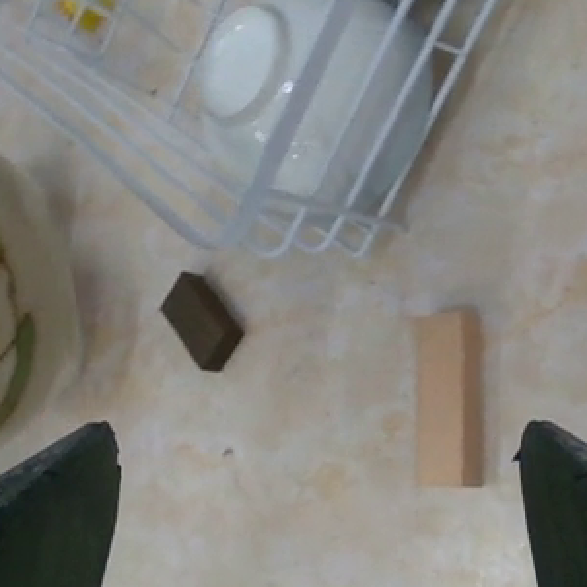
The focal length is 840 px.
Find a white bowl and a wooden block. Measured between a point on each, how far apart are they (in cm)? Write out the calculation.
White bowl: pixel (257, 51), depth ≈ 36.3 cm
Wooden block: pixel (446, 331), depth ≈ 36.8 cm
Offset in the image plane ≈ 14.6 cm
Depth offset = 36.8 - 36.3 = 0.5 cm
Distance = √(offset in the image plane² + depth offset²) = √(14.6² + 0.5²) = 14.6 cm
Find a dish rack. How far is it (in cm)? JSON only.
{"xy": [90, 26], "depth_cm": 64.3}
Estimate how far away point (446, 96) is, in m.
0.380
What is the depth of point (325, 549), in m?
0.413
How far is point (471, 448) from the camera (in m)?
0.357
